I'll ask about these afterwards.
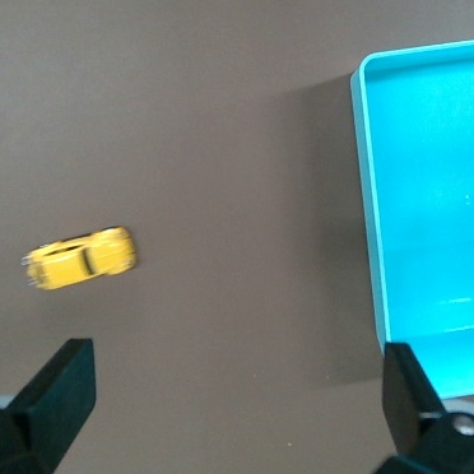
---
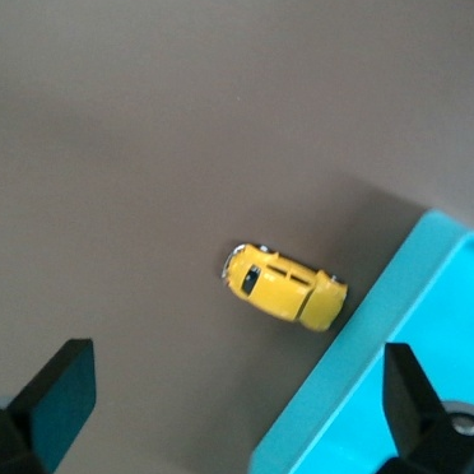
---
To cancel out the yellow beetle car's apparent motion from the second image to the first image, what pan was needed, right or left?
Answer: Left.
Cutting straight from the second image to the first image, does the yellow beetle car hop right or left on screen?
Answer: Left.
